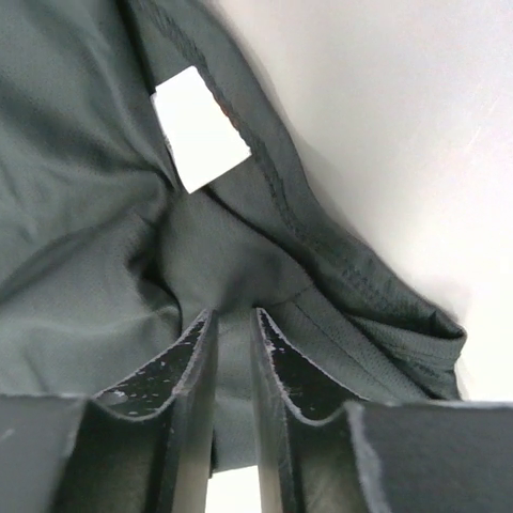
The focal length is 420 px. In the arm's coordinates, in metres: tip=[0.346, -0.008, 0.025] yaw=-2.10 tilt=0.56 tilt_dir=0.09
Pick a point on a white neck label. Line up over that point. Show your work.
White neck label: at (199, 128)
Spot straight below the gripper: (238, 310)
Gap right in the picture ~ -0.014 m
Gap up in the picture ~ 0.063 m
Picture right, in the arm's axes = (cos(yaw), sin(yaw)) = (cos(-2.10), sin(-2.10)) = (-0.505, -0.863)
Picture up, in the arm's axes = (-sin(yaw), cos(yaw)) = (0.863, -0.505)
Move = gap right * picture right + gap up * picture up = -0.014 * (-0.505, -0.863) + 0.063 * (0.863, -0.505) = (0.061, -0.020) m
Target = tip + move = (0.346, -0.008) + (0.061, -0.020) = (0.407, -0.028) m
Distance to move = sqrt(0.061**2 + (-0.020)**2) = 0.064 m
Lined up before the move (within 0.02 m)? 0.064 >= 0.02, so no
